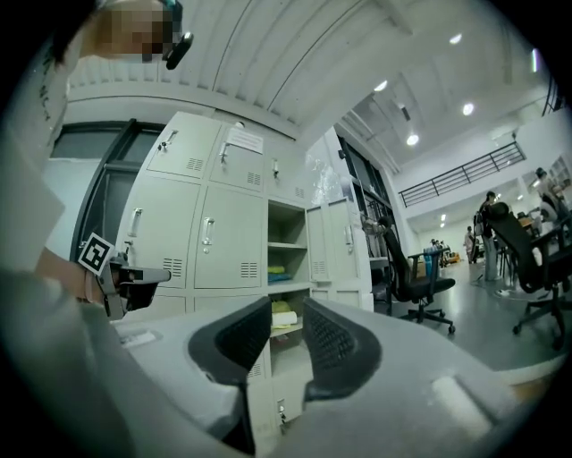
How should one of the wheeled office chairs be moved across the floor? It should be rolled slowly on its casters while being held firmly by the backrest.
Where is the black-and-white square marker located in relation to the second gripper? Next to it, at the wrist
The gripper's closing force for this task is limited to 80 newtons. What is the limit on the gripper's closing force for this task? 80 newtons
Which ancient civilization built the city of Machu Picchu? Machu Picchu was built by the Inca civilization.
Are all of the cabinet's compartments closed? No, at least one compartment is open, with its shelves exposed.
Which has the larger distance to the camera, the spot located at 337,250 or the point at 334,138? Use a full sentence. Between the spot located at 337,250 and the point at 334,138, the object deeper in the scene is the point at 334,138.
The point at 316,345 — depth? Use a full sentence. From the viewpoint of this photo, the point at 316,345 is 81 mm away.
